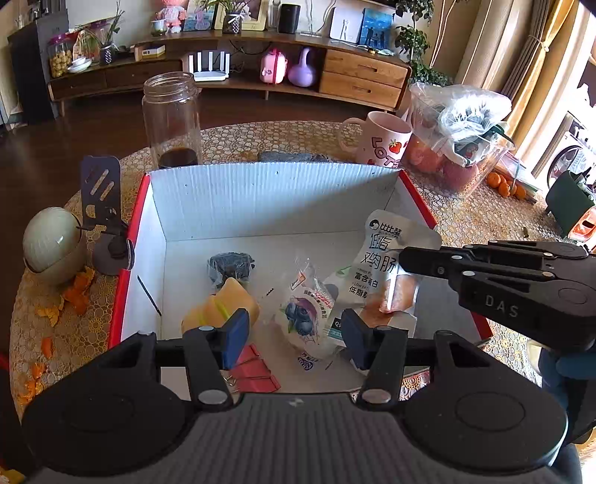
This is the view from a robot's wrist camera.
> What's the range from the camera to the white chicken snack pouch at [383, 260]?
roughly 20.1 cm
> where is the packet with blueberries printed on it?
in the open box
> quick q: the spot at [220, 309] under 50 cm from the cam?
yes
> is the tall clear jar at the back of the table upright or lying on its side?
the jar is standing upright.
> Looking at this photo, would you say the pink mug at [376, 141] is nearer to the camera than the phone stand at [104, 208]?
no
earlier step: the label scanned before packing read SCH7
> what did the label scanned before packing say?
SCH7
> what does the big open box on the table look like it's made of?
it looks like it's made of cardboard.
